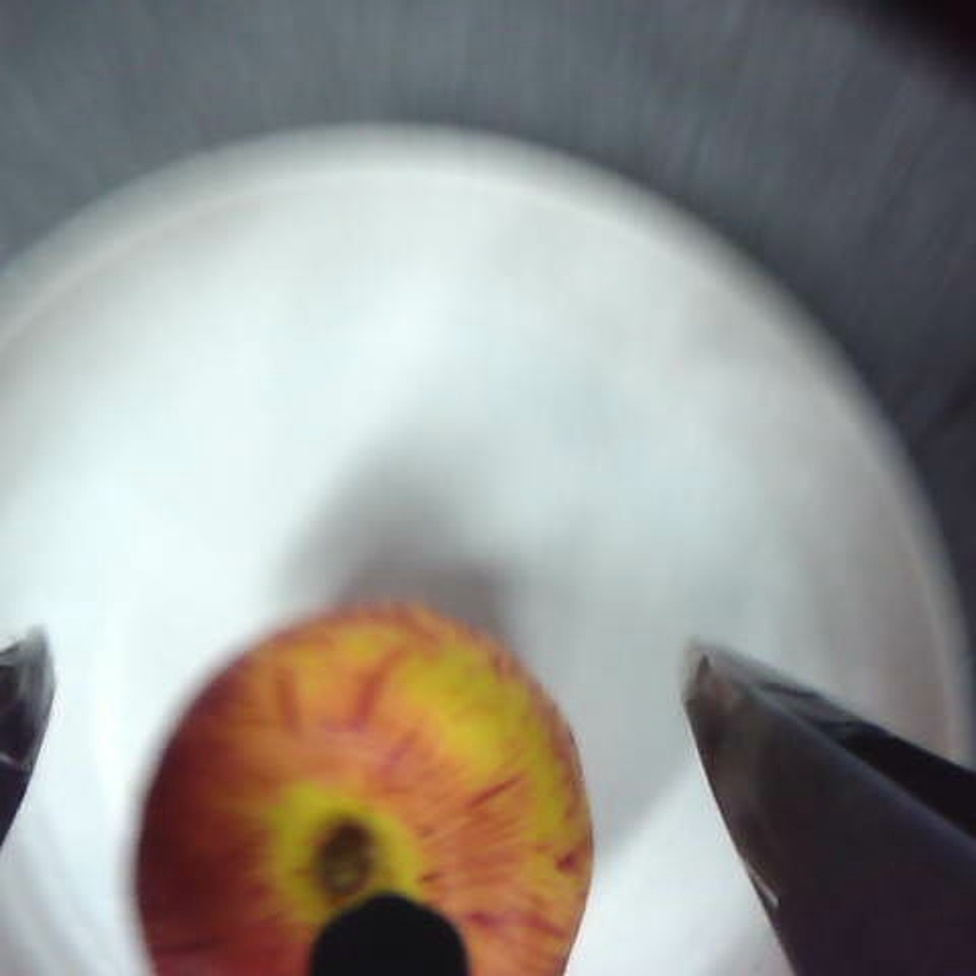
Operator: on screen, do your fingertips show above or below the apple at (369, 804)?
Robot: above
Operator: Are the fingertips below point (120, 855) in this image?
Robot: no
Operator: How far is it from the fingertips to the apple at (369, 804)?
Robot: 2.3 centimeters
